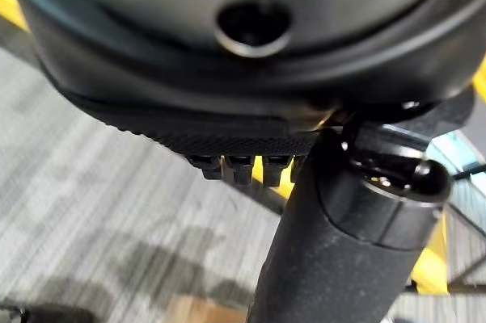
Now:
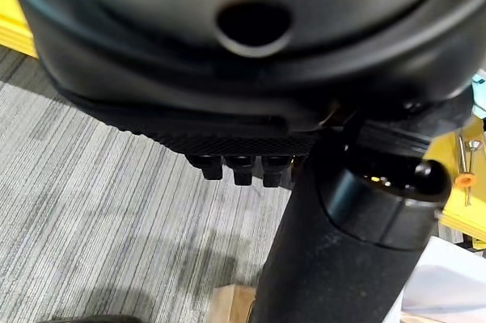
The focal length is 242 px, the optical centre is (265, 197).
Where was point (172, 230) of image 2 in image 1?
[143, 229]
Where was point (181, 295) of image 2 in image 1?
[140, 295]
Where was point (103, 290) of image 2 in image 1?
[61, 279]
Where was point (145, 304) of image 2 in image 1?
[101, 299]
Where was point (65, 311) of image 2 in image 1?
[19, 294]
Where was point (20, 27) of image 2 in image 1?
hidden
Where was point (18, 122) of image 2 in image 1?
[5, 92]
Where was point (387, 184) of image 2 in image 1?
on the gripper
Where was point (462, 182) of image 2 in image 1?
hidden
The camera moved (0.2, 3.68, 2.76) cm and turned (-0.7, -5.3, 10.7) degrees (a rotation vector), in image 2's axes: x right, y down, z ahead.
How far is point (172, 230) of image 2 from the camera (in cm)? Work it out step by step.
Match in image 1: (143, 229)
Lens distortion: small
Without the rotation = (143, 229) rotated by (0.7, 5.3, -10.7) degrees = (177, 244)
Shift in y = 244 − 230 = 14 px
Pixels from centre = 244 − 197 = 47 px
Depth = (focal length × move down − pixels from centre × move ahead) ÷ shift = (242 × 3.68 − 47 × 2.76) ÷ 14 = (890.56 − 129.72) ÷ 14 = 760.84 ÷ 14 = 54.3 cm
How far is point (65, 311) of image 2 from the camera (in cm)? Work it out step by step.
Match in image 1: (19, 294)
Lens distortion: too large to triangulate
Estimated depth ≈ 43.3 cm
